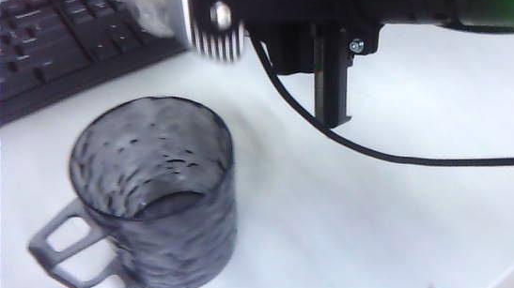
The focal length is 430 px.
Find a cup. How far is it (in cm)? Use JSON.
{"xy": [155, 191], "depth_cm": 29.6}
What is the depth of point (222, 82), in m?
0.39
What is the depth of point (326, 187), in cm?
32.3
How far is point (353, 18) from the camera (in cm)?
19.5
